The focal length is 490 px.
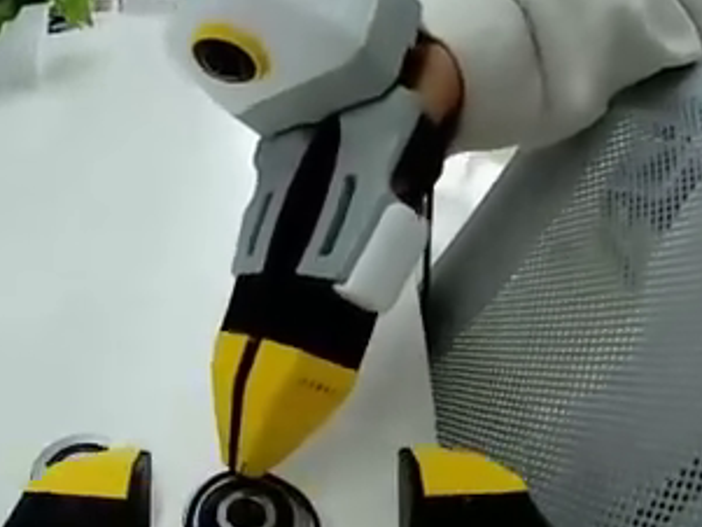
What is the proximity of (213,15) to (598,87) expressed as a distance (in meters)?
0.18

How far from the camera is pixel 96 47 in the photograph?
0.91 meters

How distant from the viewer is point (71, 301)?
0.25 meters

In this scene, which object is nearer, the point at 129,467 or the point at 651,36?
the point at 129,467

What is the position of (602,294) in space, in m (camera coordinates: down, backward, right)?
(0.016, -0.211, 0.118)

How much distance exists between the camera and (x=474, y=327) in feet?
0.92

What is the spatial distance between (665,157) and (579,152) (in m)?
0.06

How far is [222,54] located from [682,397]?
208mm

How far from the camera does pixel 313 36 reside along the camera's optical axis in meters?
0.14

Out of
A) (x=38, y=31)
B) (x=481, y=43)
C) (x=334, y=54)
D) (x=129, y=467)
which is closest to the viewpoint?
(x=129, y=467)

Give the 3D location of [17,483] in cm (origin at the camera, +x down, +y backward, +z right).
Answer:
(9.1, -15.0, -12.9)

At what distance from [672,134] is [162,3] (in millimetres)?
2096

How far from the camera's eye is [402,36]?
0.15 meters

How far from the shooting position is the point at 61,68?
2.382 ft

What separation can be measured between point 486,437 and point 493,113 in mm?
160

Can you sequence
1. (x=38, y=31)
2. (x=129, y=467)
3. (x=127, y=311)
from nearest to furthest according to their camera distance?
(x=129, y=467) → (x=127, y=311) → (x=38, y=31)

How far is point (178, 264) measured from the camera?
0.954 feet

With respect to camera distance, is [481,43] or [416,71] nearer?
[416,71]

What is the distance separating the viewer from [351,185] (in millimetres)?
157

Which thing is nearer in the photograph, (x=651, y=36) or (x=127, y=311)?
(x=651, y=36)

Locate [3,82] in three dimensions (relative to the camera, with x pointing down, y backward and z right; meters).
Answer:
(-0.282, -0.603, -0.544)

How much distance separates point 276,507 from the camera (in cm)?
15.0

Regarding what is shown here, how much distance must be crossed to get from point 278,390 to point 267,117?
0.336 ft
